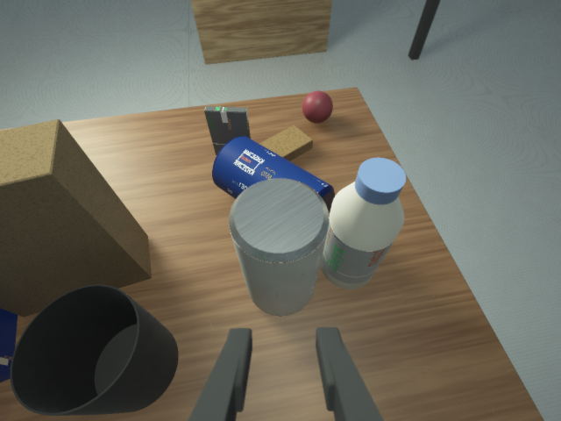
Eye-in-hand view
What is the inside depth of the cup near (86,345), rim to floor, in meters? 0.086
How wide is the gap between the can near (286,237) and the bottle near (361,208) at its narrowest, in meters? 0.010
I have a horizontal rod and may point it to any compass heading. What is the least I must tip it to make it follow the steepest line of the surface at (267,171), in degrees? 12
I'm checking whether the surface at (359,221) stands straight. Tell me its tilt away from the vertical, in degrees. 28
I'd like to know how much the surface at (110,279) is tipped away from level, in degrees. 90
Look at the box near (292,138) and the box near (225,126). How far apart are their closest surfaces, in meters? 0.007
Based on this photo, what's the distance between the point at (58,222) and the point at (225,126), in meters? 0.205
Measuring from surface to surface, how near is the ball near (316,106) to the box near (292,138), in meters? 0.023
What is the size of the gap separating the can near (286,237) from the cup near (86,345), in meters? 0.072
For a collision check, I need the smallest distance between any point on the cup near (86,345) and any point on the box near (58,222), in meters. 0.038
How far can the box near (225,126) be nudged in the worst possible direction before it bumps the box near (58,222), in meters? 0.136
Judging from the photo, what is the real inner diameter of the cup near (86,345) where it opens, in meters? 0.071
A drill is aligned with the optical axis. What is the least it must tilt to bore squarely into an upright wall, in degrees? 55
